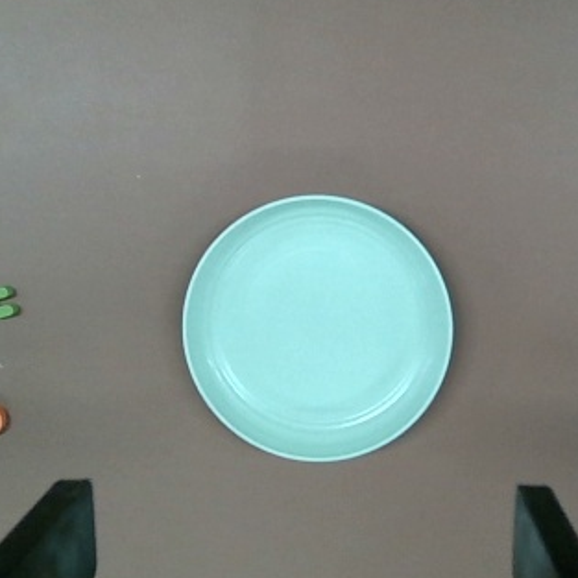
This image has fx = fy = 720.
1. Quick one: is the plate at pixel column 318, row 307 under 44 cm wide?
yes
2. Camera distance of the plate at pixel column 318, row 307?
Along the camera's viewing axis, the plate at pixel column 318, row 307 is 54.2 cm out.
